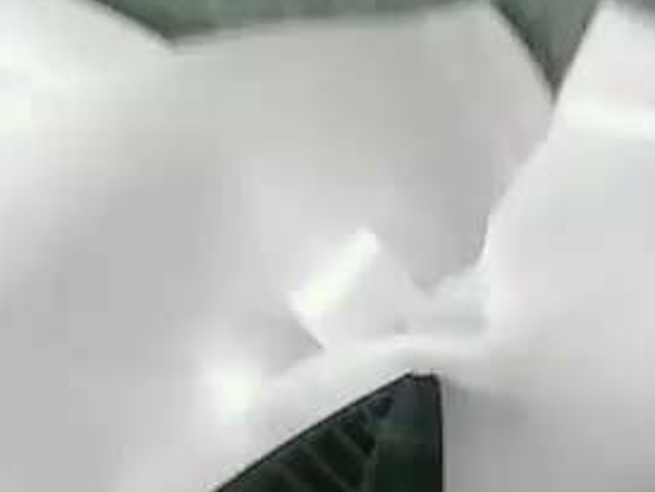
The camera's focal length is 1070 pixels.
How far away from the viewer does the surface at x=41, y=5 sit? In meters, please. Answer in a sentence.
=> The distance between the lens and the surface at x=41, y=5 is 0.196 m.
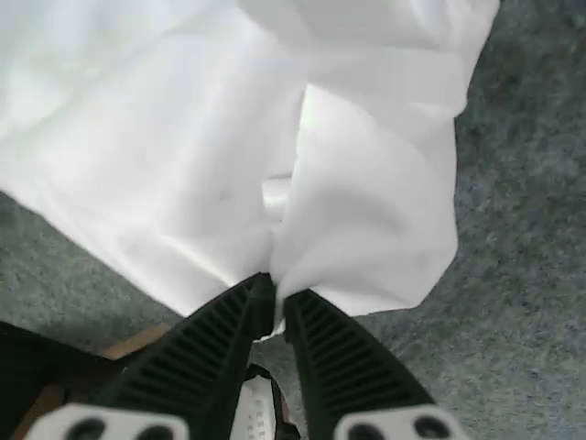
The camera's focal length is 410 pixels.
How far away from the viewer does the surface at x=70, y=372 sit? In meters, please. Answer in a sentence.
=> The distance between the lens and the surface at x=70, y=372 is 0.272 m.
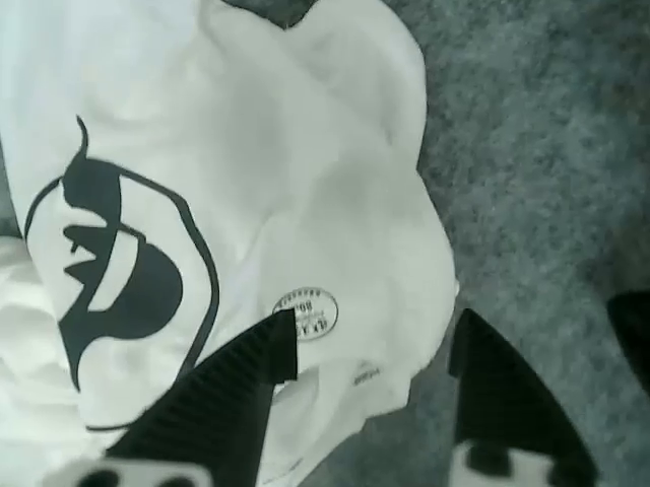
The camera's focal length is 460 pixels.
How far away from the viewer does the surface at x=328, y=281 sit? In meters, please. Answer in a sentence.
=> The distance between the lens and the surface at x=328, y=281 is 0.181 m.
